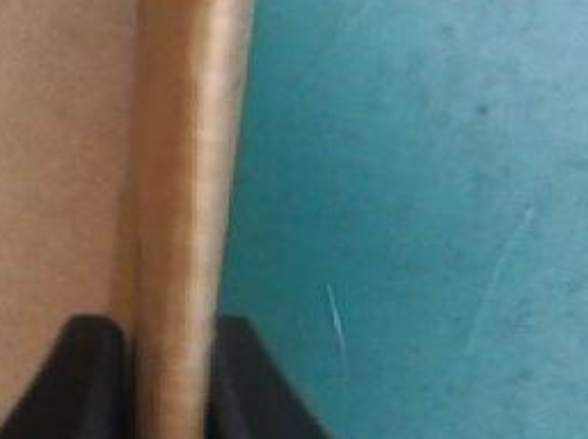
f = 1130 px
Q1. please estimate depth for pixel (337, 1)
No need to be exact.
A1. Somewhere near 18cm.

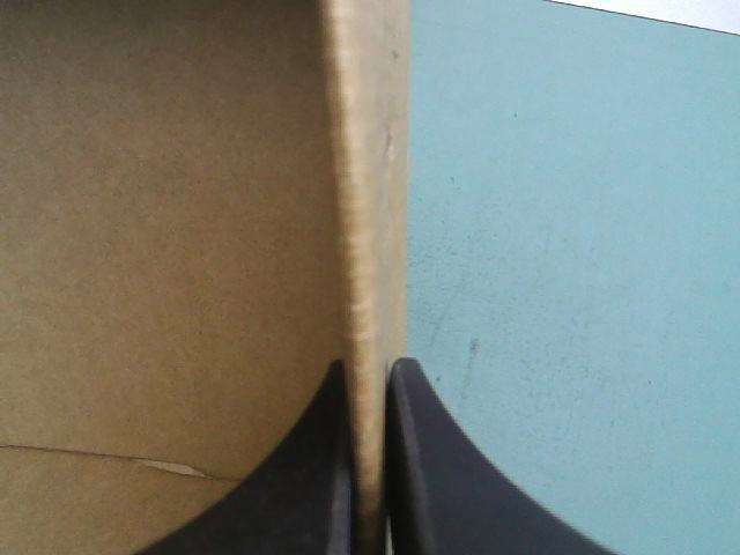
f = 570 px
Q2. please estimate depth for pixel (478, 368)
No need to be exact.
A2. Somewhere near 43cm.

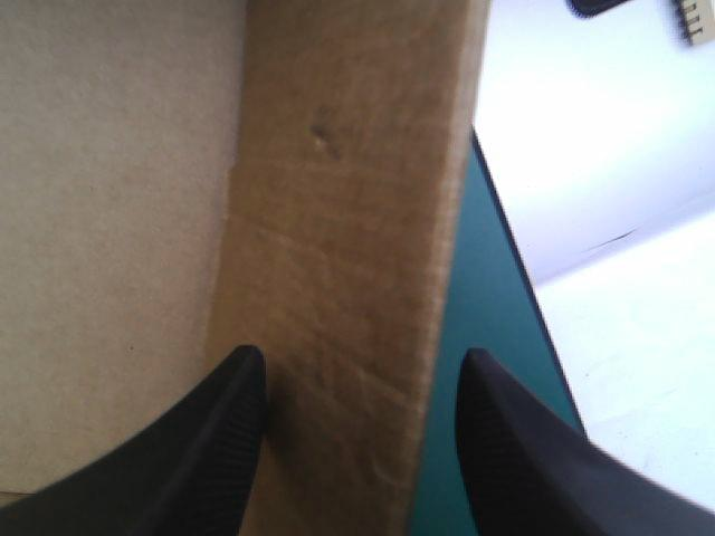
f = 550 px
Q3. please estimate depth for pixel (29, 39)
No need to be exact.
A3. Somewhere near 17cm.

